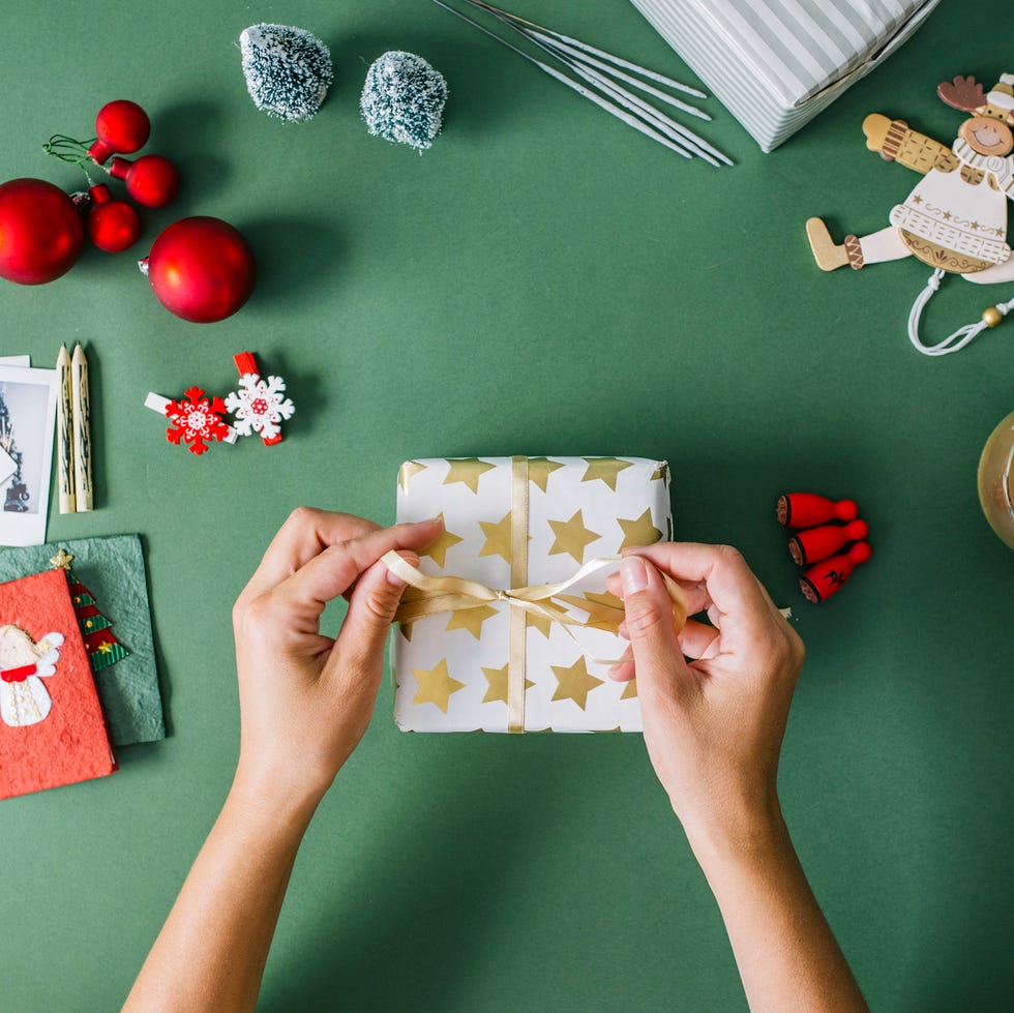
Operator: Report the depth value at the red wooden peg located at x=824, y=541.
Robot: 70.4 cm
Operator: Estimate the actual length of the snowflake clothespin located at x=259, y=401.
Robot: 5.7 cm
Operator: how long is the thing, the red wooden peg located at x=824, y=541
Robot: 4.7 cm
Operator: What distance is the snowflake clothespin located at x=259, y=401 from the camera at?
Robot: 72.5 cm
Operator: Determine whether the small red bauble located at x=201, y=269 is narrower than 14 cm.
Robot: yes
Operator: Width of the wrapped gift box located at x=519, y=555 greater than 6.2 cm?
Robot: yes
